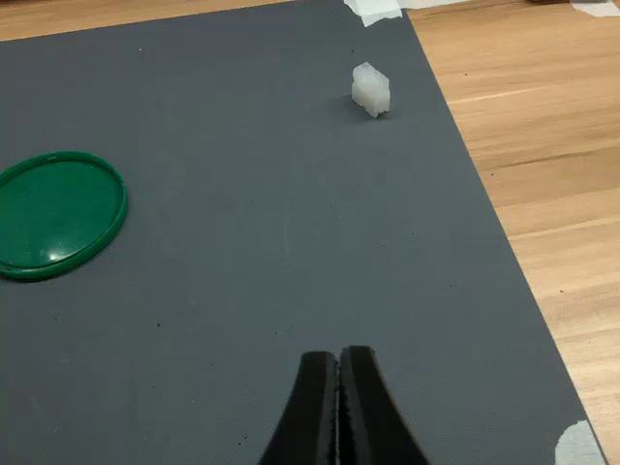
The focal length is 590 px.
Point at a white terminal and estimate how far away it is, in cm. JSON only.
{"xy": [371, 86], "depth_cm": 36.4}
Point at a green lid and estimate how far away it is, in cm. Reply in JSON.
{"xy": [63, 199], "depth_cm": 34.1}
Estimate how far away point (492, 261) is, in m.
0.307
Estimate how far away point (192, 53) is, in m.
0.422
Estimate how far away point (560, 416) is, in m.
0.259
